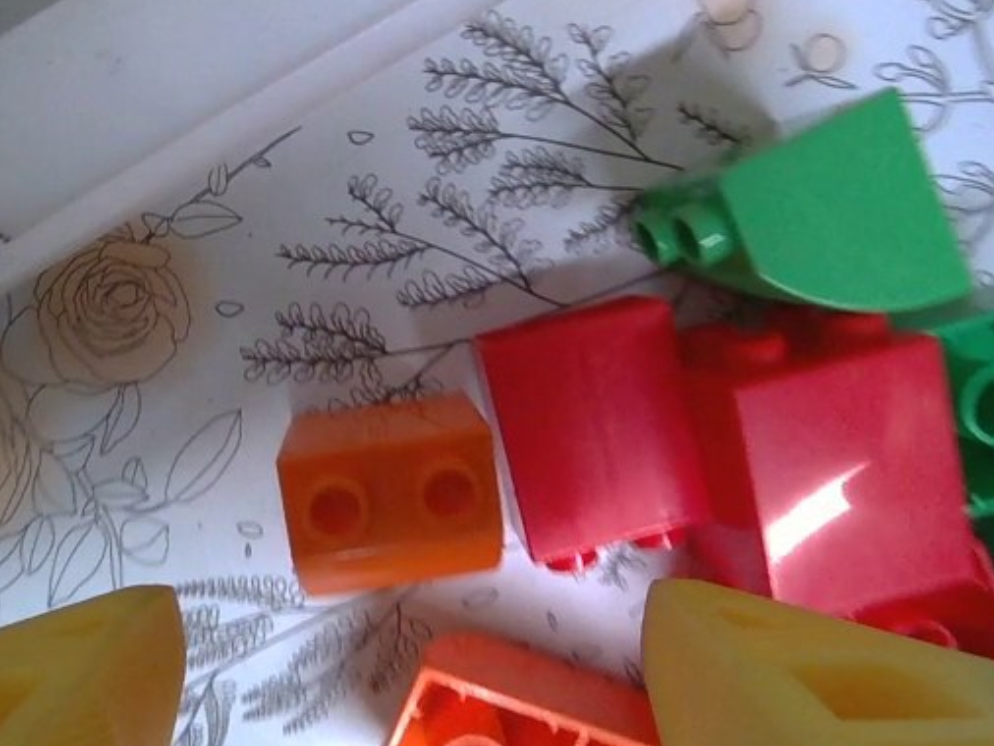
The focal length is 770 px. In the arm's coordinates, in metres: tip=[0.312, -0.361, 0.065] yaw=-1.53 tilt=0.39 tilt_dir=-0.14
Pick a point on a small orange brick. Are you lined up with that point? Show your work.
Small orange brick: pixel (389, 493)
Going straight down, the gripper lands at: (405, 568)
Offset right in the image ~ -0.002 m
Offset up in the image ~ 0.011 m
Image right, in the arm's axes = (cos(yaw), sin(yaw)) = (cos(-1.53), sin(-1.53)) = (0.041, -0.999)
Image up, in the arm's axes = (-sin(yaw), cos(yaw)) = (0.999, 0.041)
Move = offset right * image right + offset up * image up = -0.002 * (0.041, -0.999) + 0.011 * (0.999, 0.041) = (0.011, 0.002) m
Target = tip + move = (0.312, -0.361) + (0.011, 0.002) = (0.323, -0.359) m
Length of the move = sqrt(0.011**2 + 0.002**2) = 0.011 m
Lined up (within 0.02 m)? 0.011 < 0.02, so yes
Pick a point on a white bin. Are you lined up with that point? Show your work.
White bin: pixel (217, 42)
Going straight down, the gripper lands at: (405, 568)
Offset right in the image ~ -0.022 m
Offset up in the image ~ 0.071 m
Image right, in the arm's axes = (cos(yaw), sin(yaw)) = (cos(-1.53), sin(-1.53)) = (0.041, -0.999)
Image up, in the arm's axes = (-sin(yaw), cos(yaw)) = (0.999, 0.041)
Move = offset right * image right + offset up * image up = -0.022 * (0.041, -0.999) + 0.071 * (0.999, 0.041) = (0.070, 0.025) m
Target = tip + move = (0.312, -0.361) + (0.070, 0.025) = (0.382, -0.336) m
Length of the move = sqrt(0.070**2 + 0.025**2) = 0.074 m
Lined up (within 0.02 m)? 0.074 >= 0.02, so no
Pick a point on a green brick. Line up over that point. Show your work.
Green brick: pixel (835, 209)
Going straight down, the gripper lands at: (405, 568)
Offset right in the image ~ 0.061 m
Offset up in the image ~ 0.050 m
Image right, in the arm's axes = (cos(yaw), sin(yaw)) = (cos(-1.53), sin(-1.53)) = (0.041, -0.999)
Image up, in the arm's axes = (-sin(yaw), cos(yaw)) = (0.999, 0.041)
Move = offset right * image right + offset up * image up = 0.061 * (0.041, -0.999) + 0.050 * (0.999, 0.041) = (0.052, -0.059) m
Target = tip + move = (0.312, -0.361) + (0.052, -0.059) = (0.364, -0.420) m
Length of the move = sqrt(0.052**2 + (-0.059)**2) = 0.079 m
Lined up already (within 0.02 m)? 0.079 >= 0.02, so no
